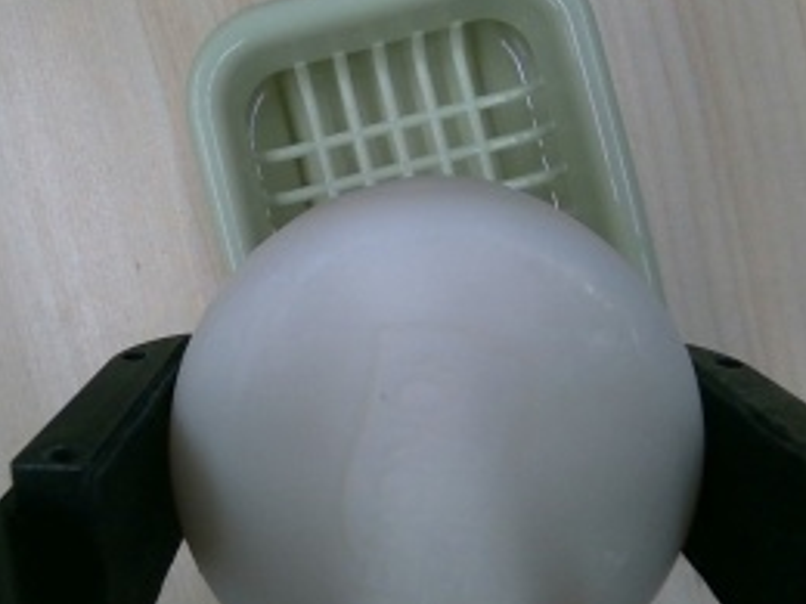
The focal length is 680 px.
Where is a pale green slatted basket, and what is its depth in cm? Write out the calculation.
Location: (230, 88)
Endpoints: (193, 122), (621, 122)
Size in pixels = 621 - 193 = 428 px
Physical size ≈ 8.4 cm
Distance from the camera = focal length · physical size / size in pixels = 680 · 8.4 / 428 = 13.3 cm
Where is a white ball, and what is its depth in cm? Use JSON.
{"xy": [432, 435], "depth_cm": 7.0}
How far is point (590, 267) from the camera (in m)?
0.072
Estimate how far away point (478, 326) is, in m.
0.069
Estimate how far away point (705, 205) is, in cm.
16.9
